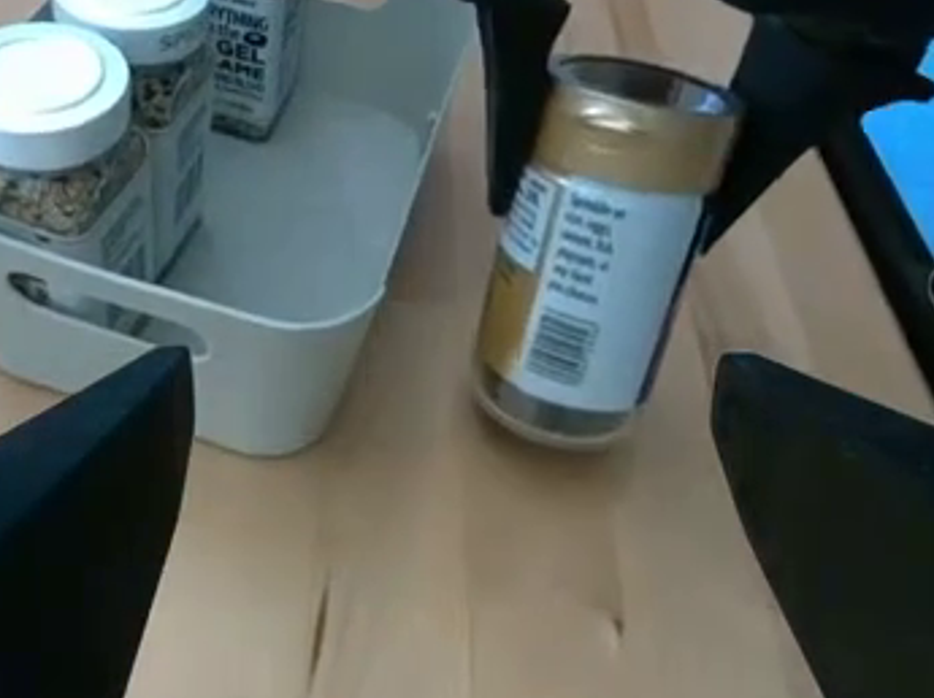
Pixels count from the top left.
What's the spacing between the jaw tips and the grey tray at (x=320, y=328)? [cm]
11 cm
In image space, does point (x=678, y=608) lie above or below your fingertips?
below
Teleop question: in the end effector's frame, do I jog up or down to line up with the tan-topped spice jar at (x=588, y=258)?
down
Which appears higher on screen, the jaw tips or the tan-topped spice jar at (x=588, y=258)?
the tan-topped spice jar at (x=588, y=258)
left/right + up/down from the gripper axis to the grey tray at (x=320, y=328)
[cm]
2 cm left / 4 cm down
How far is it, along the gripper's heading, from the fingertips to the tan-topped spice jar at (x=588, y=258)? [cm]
12 cm
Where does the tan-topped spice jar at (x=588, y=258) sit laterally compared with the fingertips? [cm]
5 cm right
